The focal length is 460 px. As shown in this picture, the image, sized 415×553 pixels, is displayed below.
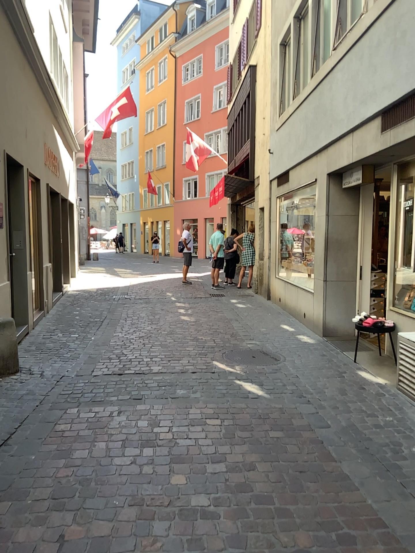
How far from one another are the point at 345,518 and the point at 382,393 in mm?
2067

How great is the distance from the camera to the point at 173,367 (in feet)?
15.8

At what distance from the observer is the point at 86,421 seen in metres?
3.40

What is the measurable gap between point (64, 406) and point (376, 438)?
2.38 meters

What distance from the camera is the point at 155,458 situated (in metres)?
2.85

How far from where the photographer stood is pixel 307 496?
2.45m

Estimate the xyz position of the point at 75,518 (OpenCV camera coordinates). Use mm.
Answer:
(-646, 1186, 2244)

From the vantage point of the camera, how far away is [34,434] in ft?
10.5

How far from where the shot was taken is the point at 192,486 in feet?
8.31

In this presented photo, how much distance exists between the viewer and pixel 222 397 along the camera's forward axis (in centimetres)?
397

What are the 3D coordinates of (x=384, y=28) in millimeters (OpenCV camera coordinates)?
(1573, -2203, 4113)

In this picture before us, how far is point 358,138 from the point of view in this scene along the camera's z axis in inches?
191

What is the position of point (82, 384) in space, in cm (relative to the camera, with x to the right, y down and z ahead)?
(-116, 101, 425)

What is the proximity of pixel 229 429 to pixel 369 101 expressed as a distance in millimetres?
3284

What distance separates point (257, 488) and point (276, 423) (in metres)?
0.95

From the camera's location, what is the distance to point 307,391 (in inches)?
165
